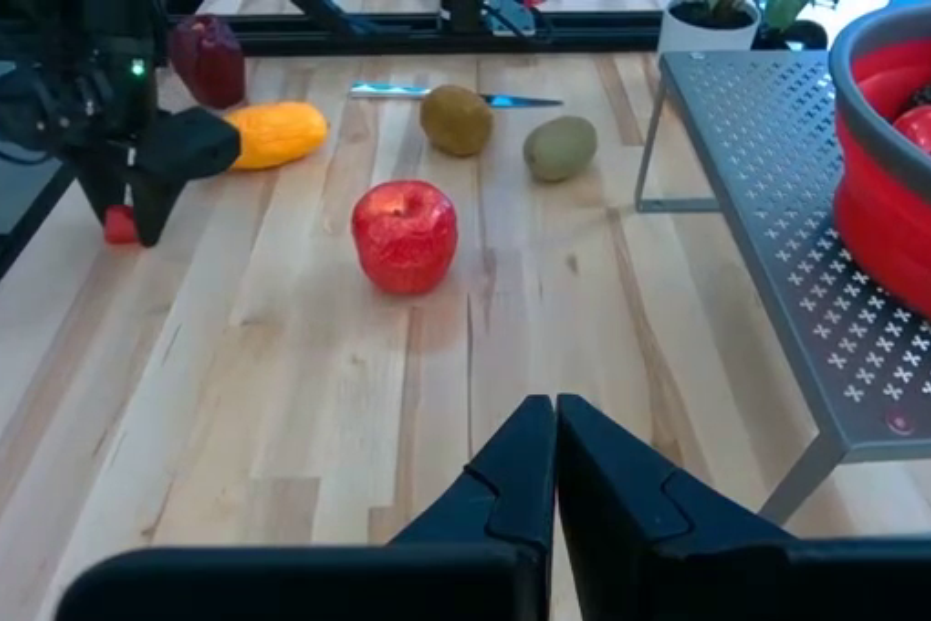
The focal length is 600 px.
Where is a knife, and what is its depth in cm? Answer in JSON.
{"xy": [364, 90], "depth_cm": 64.5}
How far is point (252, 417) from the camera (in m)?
0.377
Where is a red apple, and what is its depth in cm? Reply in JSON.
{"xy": [406, 212], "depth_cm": 40.7}
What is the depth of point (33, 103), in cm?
37.4
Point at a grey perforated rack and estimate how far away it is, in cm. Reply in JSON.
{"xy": [917, 395], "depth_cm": 23.1}
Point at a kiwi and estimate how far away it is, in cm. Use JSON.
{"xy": [453, 110], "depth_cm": 53.7}
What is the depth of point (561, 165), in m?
0.526
